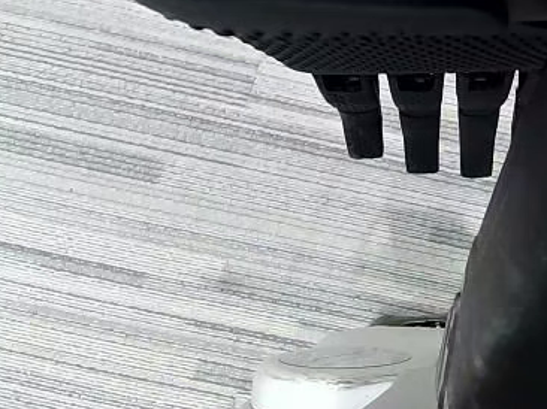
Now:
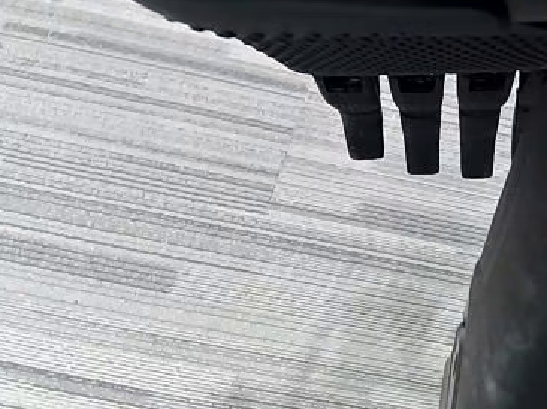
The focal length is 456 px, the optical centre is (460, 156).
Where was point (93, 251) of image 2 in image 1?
[82, 142]
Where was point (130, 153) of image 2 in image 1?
[109, 41]
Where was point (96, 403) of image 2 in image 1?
[98, 283]
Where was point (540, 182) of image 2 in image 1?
on the gripper
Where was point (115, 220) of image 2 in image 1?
[100, 111]
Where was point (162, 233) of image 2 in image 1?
[145, 125]
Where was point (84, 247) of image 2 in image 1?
[73, 137]
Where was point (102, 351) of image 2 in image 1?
[99, 236]
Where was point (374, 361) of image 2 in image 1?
[357, 254]
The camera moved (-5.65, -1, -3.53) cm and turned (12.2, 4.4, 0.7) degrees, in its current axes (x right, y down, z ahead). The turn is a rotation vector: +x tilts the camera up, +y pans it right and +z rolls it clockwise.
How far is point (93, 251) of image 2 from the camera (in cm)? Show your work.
In image 1: (82, 142)
Lens distortion: small
Corrected for the turn = (82, 142) rotated by (-12.2, -4.4, -0.7) degrees = (11, 248)
Parallax in x = 11 − 93 = -82 px
Pixels from centre = 11 − 460 = -449 px
Depth = (focal length × move right − pixels from centre × move ahead) ÷ parallax = (456 × (-5.65) − (-449) × (-3.53)) ÷ (-82) = (-2576.4 − 1584.97) ÷ (-82) = -4161.37 ÷ (-82) = 50.7 cm
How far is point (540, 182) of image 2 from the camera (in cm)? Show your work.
In image 1: it moves with the camera, so can't triangulate
Depth ≈ 5.9 cm
